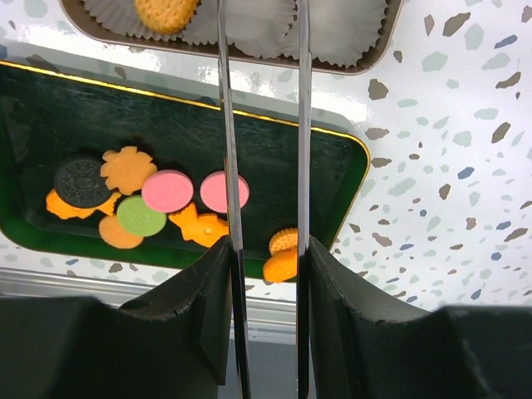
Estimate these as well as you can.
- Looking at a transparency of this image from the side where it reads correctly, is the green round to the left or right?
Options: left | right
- left
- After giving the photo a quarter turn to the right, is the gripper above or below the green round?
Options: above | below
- below
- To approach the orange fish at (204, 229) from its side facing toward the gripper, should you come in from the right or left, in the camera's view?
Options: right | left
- right
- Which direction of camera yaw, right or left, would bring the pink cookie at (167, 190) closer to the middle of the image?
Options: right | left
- left
